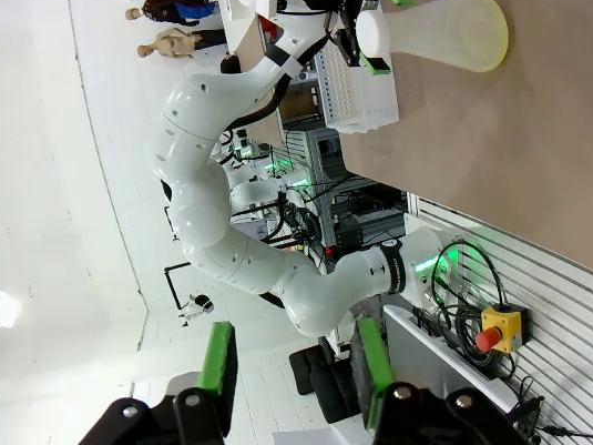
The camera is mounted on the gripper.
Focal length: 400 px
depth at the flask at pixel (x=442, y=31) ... 0.4 meters.
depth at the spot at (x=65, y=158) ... 3.9 meters.
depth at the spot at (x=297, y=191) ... 1.9 meters.
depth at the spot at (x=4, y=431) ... 2.7 meters.
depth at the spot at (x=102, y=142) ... 4.1 meters.
